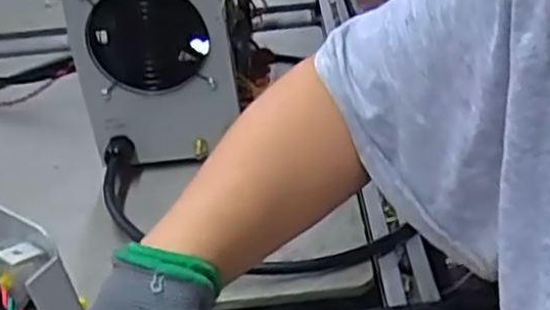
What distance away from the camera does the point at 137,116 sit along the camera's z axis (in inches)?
29.87

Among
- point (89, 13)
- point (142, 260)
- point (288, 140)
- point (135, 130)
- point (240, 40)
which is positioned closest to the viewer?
point (142, 260)

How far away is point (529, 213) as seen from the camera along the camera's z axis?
1.135 feet

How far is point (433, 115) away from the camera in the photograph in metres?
0.388

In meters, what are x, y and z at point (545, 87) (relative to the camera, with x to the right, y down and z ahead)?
(0.112, -0.028, 0.309)

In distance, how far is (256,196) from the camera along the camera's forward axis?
0.388 metres

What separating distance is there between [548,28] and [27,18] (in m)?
1.100

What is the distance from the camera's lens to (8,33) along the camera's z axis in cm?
124.6

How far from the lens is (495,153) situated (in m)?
0.374

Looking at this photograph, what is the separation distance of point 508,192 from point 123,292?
18.4cm

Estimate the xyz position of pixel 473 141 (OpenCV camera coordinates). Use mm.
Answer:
(98, -7, 372)

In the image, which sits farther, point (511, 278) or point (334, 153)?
point (334, 153)

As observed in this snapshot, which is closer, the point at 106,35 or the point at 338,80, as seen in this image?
the point at 338,80

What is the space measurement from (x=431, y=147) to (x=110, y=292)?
0.582 ft

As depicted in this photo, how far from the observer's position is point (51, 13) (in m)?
1.282

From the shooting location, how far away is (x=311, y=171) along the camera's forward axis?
16.26 inches

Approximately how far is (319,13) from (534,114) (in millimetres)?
936

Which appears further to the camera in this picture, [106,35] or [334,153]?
[106,35]

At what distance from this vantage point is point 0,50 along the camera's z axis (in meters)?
1.237

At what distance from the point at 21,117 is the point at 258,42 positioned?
1.038 ft

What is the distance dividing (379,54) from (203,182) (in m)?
0.114

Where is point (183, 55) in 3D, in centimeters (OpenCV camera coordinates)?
(-8.8, -9.6, 73.5)

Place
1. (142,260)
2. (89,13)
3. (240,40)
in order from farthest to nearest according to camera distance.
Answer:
(240,40)
(89,13)
(142,260)
